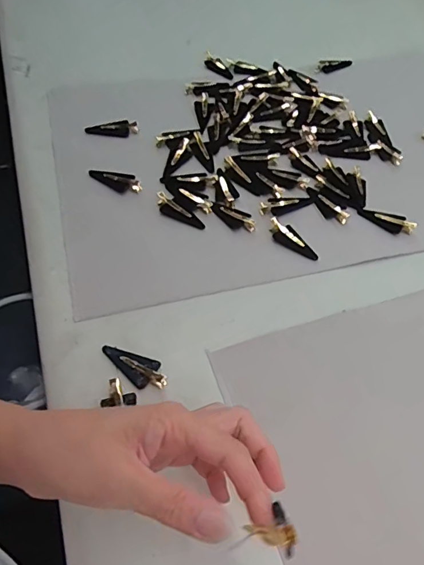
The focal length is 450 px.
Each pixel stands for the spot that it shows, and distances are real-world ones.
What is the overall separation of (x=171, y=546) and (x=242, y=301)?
0.684 ft

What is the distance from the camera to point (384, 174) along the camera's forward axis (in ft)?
1.752

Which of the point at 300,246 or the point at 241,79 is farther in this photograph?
the point at 241,79

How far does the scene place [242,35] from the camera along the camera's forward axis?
0.890 meters

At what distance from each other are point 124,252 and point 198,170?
14.2cm

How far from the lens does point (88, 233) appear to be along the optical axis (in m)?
0.464

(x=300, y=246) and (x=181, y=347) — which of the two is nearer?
(x=181, y=347)

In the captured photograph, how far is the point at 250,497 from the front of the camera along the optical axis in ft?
0.738

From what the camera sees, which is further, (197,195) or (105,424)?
(197,195)

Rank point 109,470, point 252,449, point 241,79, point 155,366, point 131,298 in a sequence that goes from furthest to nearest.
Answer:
point 241,79
point 131,298
point 155,366
point 252,449
point 109,470

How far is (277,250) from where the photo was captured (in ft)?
1.497

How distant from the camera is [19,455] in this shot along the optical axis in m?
0.242

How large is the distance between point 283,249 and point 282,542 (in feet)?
0.980

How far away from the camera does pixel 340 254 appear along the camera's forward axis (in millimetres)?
452

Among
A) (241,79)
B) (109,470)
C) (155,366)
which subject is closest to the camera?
(109,470)

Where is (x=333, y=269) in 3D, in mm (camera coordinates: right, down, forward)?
(121, -12, 439)

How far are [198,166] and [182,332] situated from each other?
0.222m

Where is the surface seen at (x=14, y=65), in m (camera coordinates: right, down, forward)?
(-0.268, -0.294, 0.661)

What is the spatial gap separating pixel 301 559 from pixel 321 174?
393 mm

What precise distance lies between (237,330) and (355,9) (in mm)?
858

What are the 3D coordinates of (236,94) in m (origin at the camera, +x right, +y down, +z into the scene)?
(0.034, -0.248, 0.614)

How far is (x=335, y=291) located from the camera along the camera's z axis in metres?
0.420

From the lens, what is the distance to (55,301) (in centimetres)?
41.3
